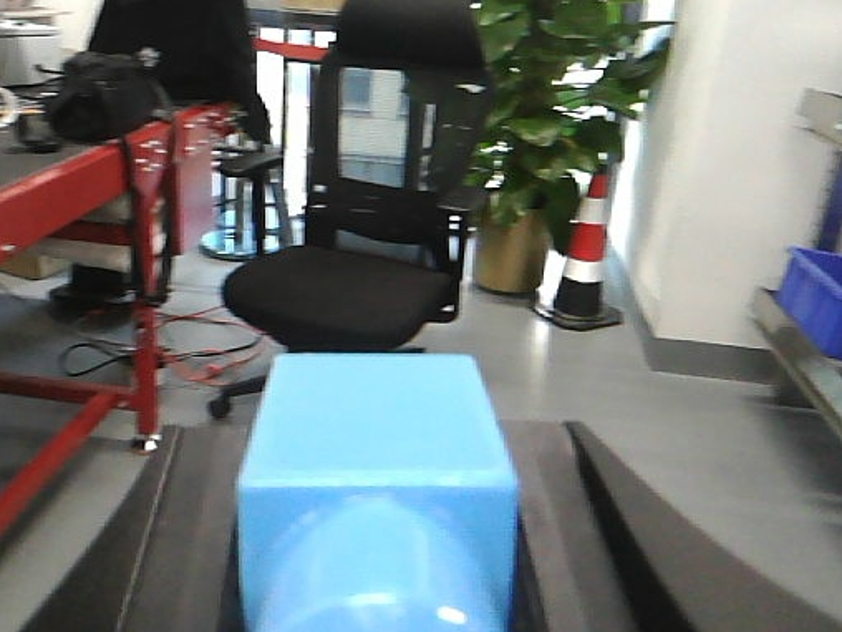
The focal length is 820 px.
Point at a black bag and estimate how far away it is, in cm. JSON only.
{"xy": [110, 93], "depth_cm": 161.6}
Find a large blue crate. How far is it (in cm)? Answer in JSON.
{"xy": [839, 296], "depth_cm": 177.6}
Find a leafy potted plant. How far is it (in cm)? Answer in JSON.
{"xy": [559, 32], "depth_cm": 246.5}
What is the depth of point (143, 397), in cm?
191.1
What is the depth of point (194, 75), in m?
2.061
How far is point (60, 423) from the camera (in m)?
2.038
